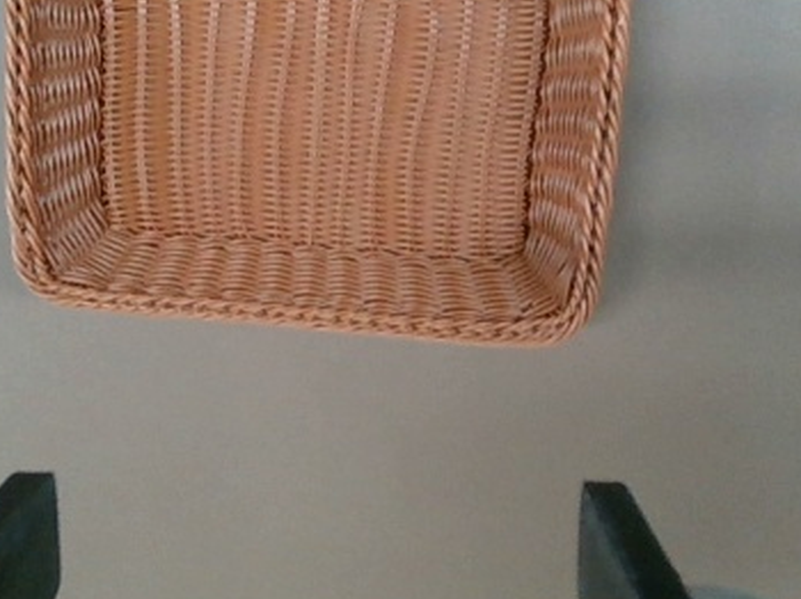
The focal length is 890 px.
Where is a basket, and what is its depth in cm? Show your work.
Pixel: (300, 106)
Opposite edges: (7, 86), (616, 135)
Apparent size = √((616 − 7)² + (135 − 86)²) = 611 px
Actual size ≈ 34.5 cm
Distance = focal length × actual size / apparent size = 890 × 34.5 / 611 = 50.3 cm
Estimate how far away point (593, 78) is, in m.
0.50
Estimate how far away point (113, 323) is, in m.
0.59
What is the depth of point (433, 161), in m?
0.56
